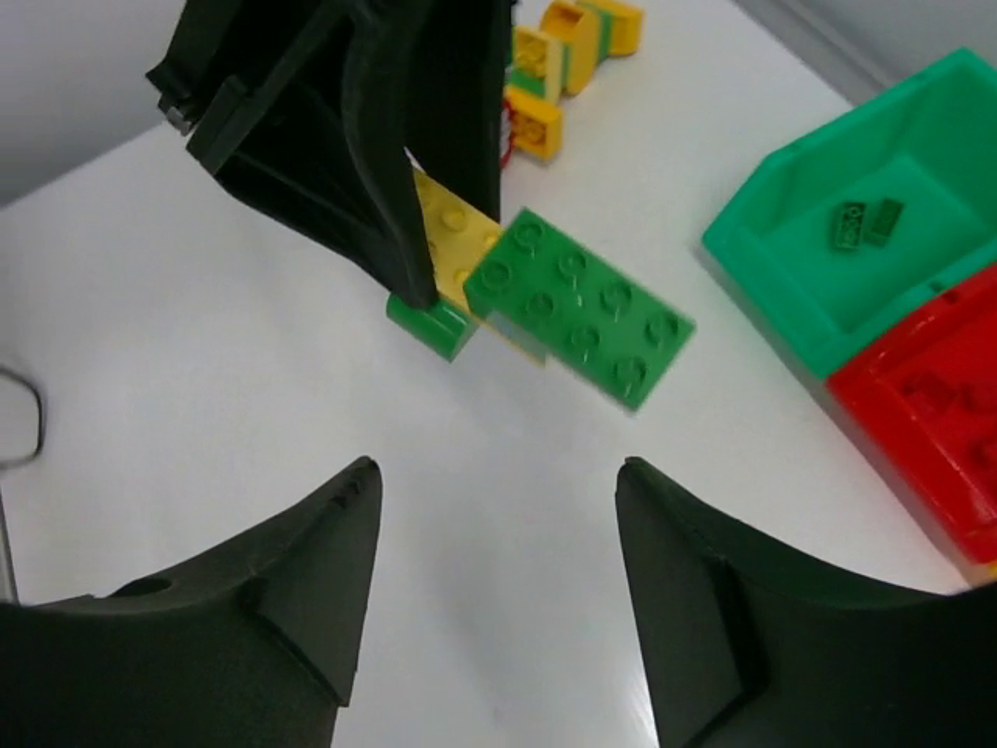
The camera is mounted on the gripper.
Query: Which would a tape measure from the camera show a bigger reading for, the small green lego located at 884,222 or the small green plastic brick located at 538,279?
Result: the small green lego
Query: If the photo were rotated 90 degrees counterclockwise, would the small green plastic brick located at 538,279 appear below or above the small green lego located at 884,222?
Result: below
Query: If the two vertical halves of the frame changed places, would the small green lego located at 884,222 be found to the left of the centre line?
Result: yes
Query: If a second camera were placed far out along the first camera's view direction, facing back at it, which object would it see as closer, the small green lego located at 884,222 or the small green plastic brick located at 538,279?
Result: the small green lego
